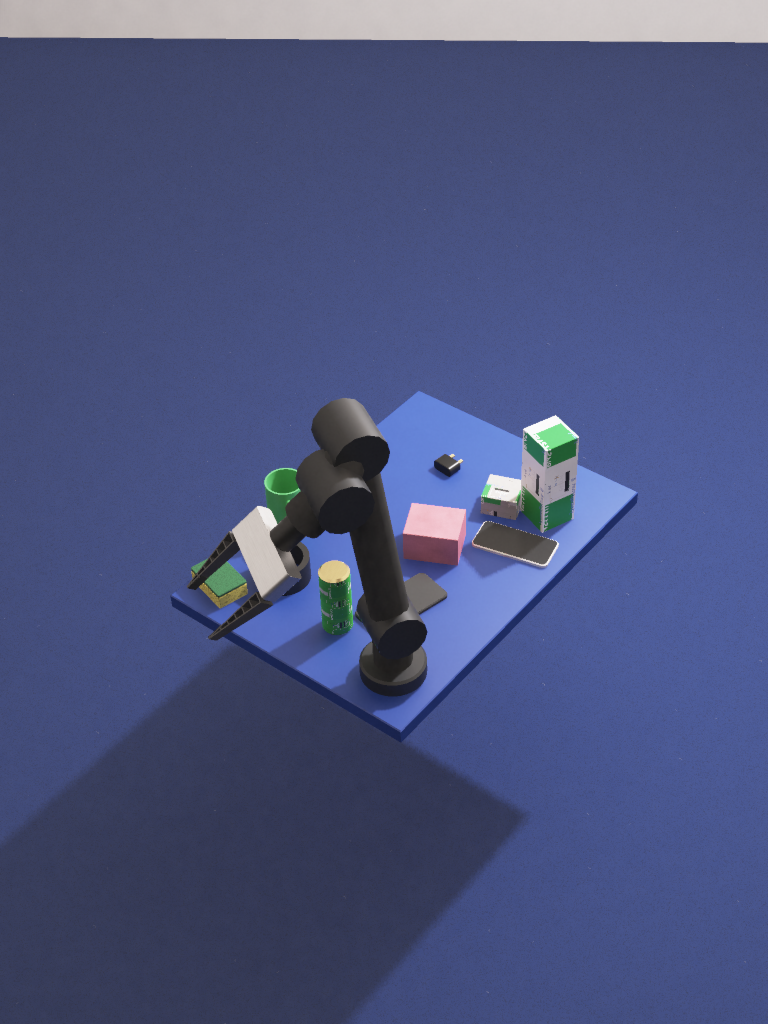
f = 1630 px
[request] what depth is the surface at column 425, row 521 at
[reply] Looking through the camera, the surface at column 425, row 521 is about 2.9 metres away.
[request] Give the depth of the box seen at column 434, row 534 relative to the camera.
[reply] The box seen at column 434, row 534 lies at roughly 2.9 metres from the camera.
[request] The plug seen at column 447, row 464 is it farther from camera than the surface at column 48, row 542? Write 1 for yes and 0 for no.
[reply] 0
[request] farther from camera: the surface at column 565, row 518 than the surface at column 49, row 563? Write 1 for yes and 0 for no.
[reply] 0
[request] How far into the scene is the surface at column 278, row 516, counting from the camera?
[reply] The estimated depth of the surface at column 278, row 516 from the camera is 2.9 metres.
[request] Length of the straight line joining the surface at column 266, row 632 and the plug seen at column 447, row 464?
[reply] The segment joining the surface at column 266, row 632 and the plug seen at column 447, row 464 has a length of 0.5 metres.
